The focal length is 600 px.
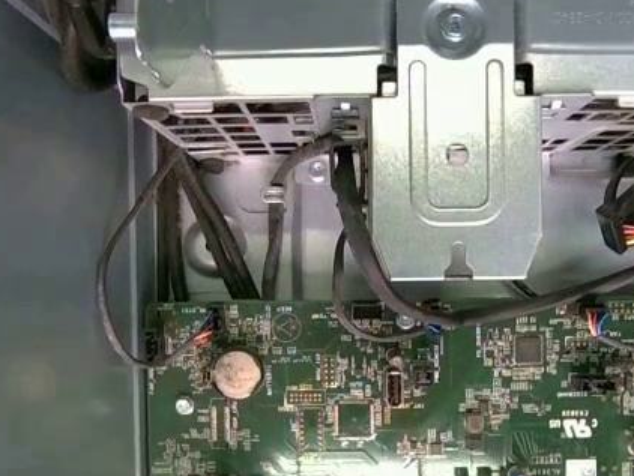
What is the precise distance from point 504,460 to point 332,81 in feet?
0.562

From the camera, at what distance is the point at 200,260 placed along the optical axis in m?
0.271

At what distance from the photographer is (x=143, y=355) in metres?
0.247

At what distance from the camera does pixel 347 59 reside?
0.573 ft

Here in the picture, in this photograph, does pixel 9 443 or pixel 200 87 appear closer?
pixel 9 443

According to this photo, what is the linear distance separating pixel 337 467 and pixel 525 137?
15.7 centimetres

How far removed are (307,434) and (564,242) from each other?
141 millimetres

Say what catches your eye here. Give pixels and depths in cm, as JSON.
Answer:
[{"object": "metal drive cage", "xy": [457, 110], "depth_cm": 17.0}, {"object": "coin battery", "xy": [235, 371], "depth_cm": 24.5}]

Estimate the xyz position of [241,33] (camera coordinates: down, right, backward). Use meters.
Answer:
(-0.058, -0.022, -0.175)

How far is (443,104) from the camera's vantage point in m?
0.170

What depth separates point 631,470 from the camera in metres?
0.239

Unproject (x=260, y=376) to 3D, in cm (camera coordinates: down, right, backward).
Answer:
(5.8, -2.3, -24.5)

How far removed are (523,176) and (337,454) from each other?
0.144 metres

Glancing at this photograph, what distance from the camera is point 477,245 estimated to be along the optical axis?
0.550 ft

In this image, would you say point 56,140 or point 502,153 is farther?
point 56,140

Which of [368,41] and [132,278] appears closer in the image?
[368,41]

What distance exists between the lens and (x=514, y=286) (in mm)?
254

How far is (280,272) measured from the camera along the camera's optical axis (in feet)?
0.878
